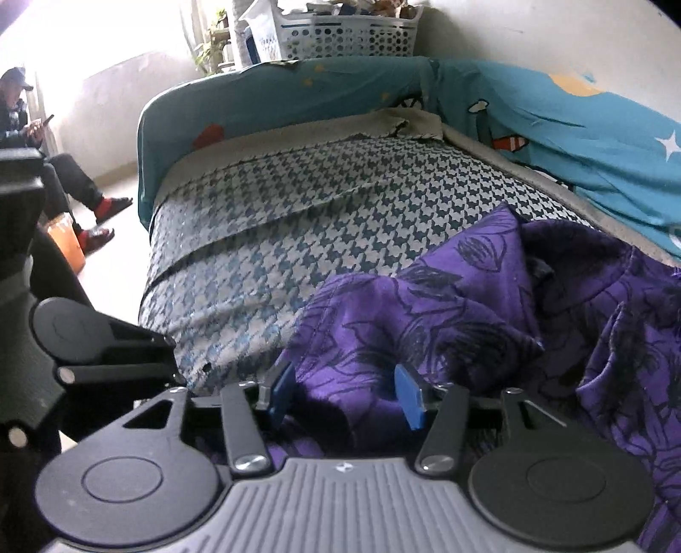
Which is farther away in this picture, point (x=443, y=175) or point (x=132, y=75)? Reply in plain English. Point (x=132, y=75), it's more distant.
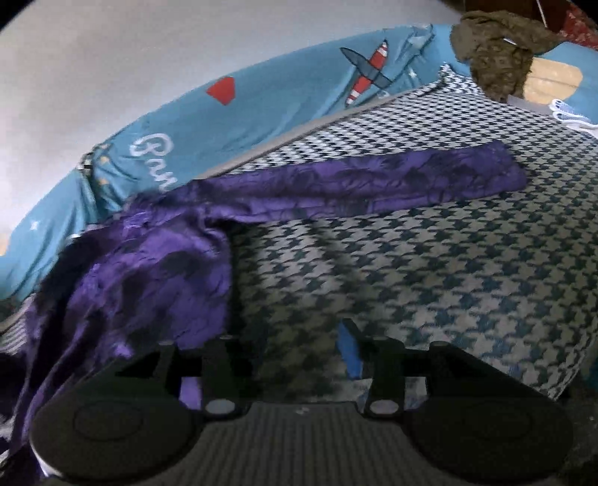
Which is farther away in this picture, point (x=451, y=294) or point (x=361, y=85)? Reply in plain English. Point (x=361, y=85), it's more distant.
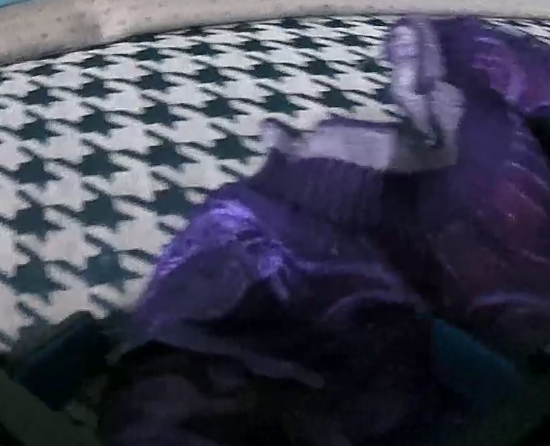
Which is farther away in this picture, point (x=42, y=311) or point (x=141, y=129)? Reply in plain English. Point (x=141, y=129), it's more distant.
